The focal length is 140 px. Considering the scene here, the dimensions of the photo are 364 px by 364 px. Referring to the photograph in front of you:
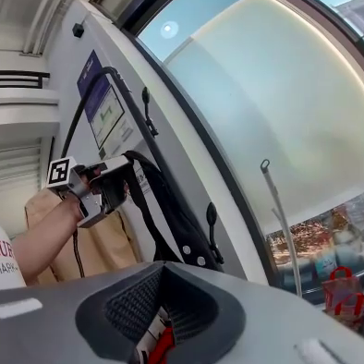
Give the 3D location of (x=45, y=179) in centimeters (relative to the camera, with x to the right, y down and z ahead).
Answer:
(-243.5, -9.7, 183.8)

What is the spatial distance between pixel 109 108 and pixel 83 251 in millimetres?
743

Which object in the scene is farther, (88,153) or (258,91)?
(88,153)

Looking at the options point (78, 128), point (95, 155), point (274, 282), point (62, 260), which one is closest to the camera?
point (62, 260)

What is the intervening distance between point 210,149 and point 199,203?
30.5 centimetres

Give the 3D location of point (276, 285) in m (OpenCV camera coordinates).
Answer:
(0.532, 0.550, 0.569)

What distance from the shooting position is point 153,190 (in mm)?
289

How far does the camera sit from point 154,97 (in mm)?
517

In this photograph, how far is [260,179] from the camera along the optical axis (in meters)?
0.685

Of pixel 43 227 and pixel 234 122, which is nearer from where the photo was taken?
pixel 43 227

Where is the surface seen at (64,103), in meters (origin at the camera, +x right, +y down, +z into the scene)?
(-1.161, -0.824, 1.045)

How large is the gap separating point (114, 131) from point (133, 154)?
436mm

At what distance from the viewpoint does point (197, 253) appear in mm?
244

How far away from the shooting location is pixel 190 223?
0.255 meters

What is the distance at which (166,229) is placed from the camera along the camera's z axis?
0.603 m

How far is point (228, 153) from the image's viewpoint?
0.743 meters

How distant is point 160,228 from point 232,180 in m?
0.408

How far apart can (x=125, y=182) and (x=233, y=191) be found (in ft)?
1.641

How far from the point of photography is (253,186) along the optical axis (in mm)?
705

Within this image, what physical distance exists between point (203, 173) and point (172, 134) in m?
0.179

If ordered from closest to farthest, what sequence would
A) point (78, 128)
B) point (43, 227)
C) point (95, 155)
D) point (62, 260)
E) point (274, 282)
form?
point (43, 227)
point (62, 260)
point (274, 282)
point (95, 155)
point (78, 128)

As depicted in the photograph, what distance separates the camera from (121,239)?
667 mm

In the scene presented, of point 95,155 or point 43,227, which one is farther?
point 95,155
